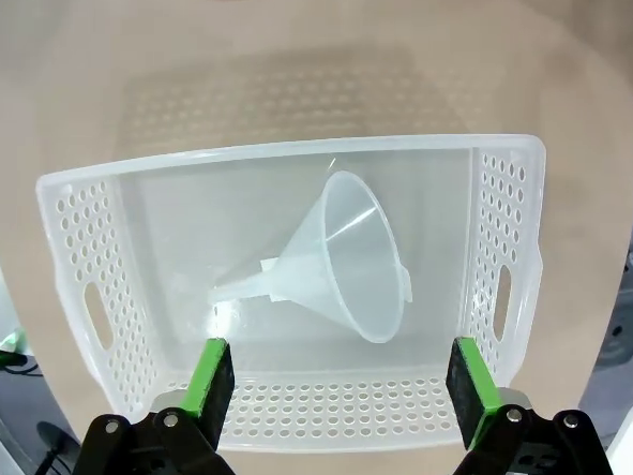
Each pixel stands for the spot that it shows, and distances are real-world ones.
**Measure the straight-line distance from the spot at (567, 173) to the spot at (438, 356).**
7.1 inches

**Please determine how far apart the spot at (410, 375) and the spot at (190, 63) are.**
11.7 inches

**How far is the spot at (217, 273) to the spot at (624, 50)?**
14.4 inches

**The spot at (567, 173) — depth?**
9.6 inches

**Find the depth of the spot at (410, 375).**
12.1 inches

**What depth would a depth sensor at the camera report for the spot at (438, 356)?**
12.0 inches

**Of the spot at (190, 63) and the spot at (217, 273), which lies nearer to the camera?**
the spot at (190, 63)

